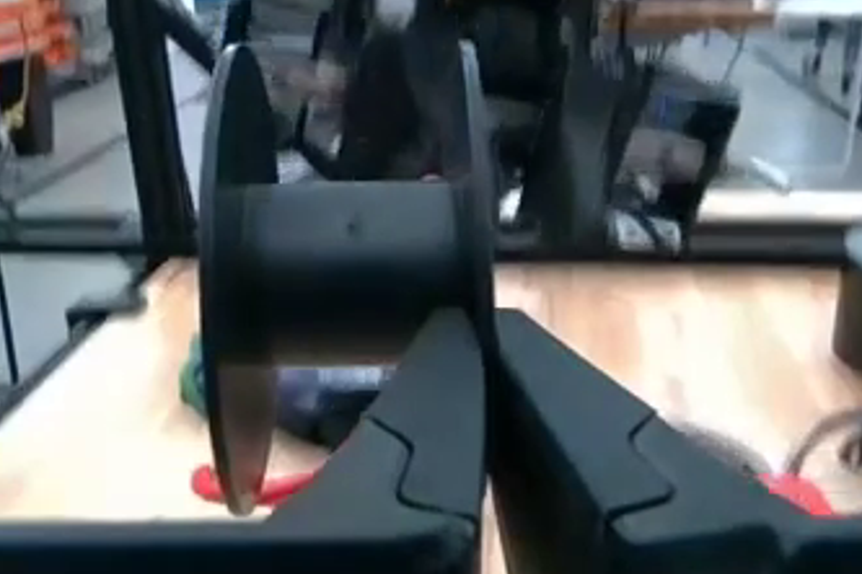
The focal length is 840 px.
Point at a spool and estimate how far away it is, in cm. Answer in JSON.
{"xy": [335, 257], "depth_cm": 11.5}
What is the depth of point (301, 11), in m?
0.275
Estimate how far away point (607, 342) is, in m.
0.579
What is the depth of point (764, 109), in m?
4.197
